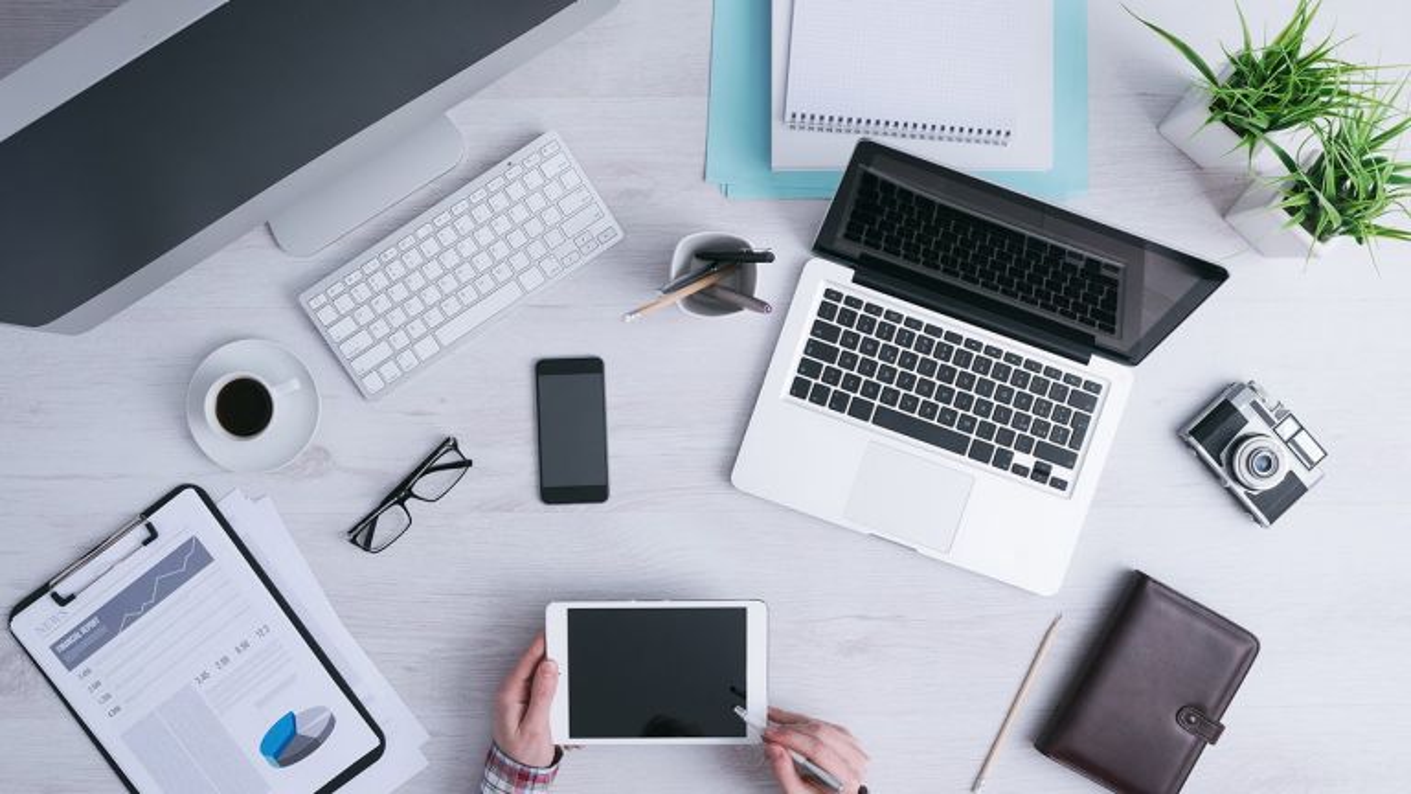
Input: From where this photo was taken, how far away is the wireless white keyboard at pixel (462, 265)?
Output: I'd estimate 114.4 centimetres.
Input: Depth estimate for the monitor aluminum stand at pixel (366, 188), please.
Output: Its depth is about 114.2 centimetres.
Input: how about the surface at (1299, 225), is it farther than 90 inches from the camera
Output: No
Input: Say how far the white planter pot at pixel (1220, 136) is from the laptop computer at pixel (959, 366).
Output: I'd say 30.8 centimetres.
